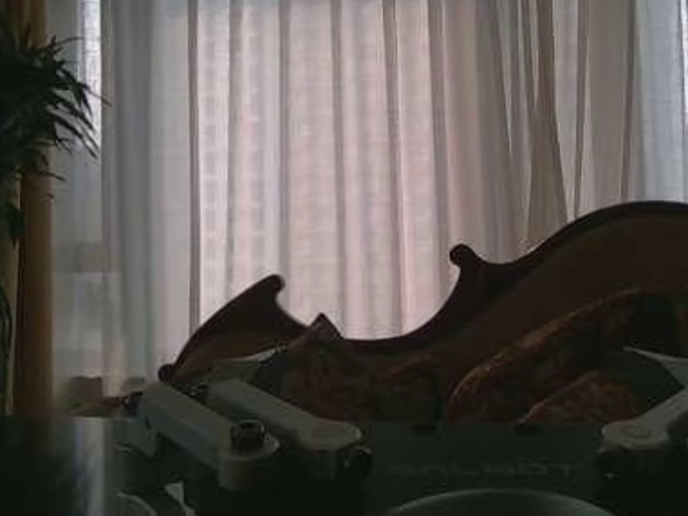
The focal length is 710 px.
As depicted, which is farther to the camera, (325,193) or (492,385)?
(325,193)

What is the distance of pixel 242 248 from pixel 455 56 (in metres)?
1.083

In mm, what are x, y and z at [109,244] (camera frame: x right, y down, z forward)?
(-921, -59, 2918)

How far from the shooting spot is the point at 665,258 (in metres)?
1.742

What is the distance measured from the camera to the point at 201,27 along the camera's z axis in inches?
109.85

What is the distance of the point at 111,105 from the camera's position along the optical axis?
114.34 inches

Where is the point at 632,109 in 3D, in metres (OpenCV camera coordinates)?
(1.032, -0.531, 2.396)

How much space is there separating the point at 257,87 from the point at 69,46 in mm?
827

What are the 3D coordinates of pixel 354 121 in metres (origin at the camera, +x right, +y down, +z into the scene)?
(0.044, -0.514, 2.640)

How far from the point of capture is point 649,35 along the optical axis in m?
2.376

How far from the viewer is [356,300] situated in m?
2.657

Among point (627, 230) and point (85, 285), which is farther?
point (85, 285)

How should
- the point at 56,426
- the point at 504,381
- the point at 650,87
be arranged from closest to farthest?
the point at 56,426
the point at 504,381
the point at 650,87

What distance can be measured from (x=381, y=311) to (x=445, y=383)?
882 mm

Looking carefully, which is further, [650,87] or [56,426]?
[650,87]

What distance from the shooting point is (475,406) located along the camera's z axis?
1636 mm

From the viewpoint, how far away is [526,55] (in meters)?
2.474

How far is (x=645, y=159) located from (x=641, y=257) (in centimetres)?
78.0

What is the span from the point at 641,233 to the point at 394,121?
1.107 m

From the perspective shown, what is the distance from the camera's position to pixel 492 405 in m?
1.622

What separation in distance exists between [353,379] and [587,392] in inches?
21.02

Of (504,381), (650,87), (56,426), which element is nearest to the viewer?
(56,426)

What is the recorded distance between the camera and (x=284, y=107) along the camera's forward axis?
2.707 m
